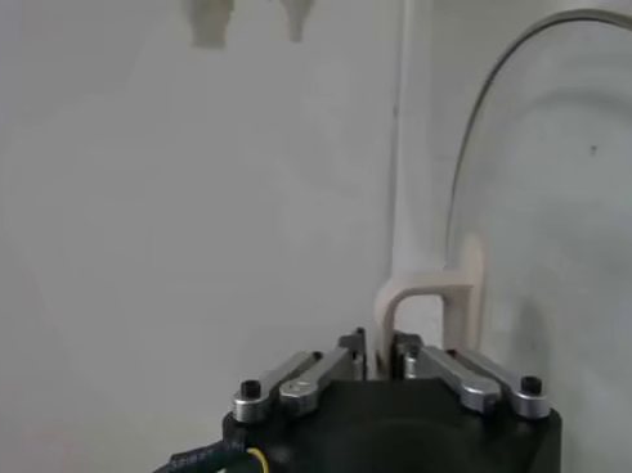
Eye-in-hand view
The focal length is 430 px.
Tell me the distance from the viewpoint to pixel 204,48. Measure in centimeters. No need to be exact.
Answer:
56
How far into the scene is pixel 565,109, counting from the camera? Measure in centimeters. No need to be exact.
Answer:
19
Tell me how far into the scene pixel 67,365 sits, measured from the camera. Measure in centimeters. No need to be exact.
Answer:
67
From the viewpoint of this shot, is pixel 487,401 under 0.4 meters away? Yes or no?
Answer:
yes
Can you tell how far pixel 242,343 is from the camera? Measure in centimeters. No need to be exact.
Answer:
67
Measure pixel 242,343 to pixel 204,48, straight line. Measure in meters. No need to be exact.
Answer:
0.42
